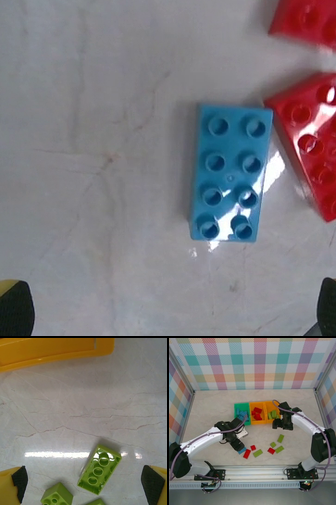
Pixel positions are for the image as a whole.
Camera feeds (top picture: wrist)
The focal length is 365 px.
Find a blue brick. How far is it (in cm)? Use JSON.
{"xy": [230, 173], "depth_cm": 16.5}
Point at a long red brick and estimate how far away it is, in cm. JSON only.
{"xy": [326, 146], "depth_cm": 16.2}
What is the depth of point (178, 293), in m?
0.202
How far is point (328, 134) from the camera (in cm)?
16.1
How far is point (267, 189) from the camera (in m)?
0.187
